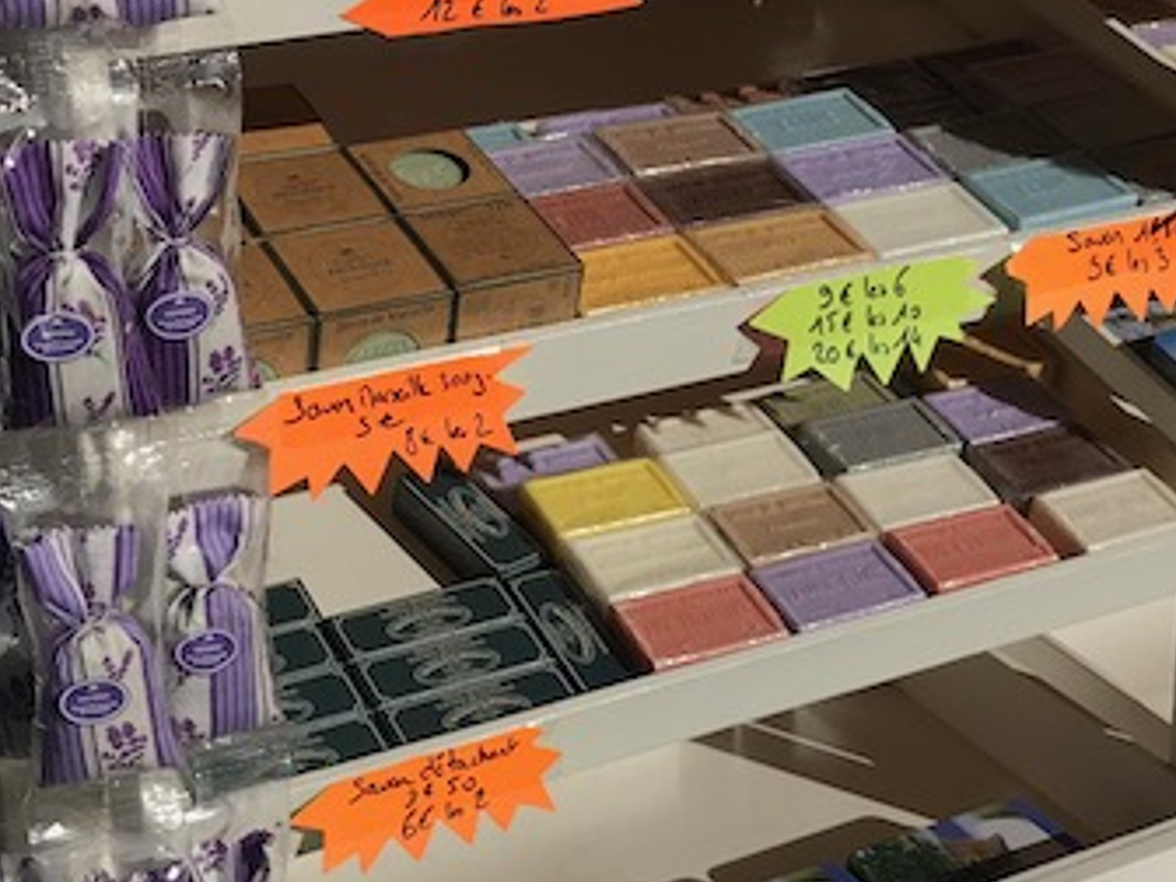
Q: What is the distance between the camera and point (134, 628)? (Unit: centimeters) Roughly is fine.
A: Roughly 180 centimeters.
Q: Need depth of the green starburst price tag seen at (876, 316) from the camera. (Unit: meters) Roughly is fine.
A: That's 2.09 meters.
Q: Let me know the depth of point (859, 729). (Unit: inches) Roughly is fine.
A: Somewhere near 110 inches.
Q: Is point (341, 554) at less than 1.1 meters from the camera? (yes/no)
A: no
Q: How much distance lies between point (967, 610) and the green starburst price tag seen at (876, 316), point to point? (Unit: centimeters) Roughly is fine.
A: It comes to 22 centimeters.
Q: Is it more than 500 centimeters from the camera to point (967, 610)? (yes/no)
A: no
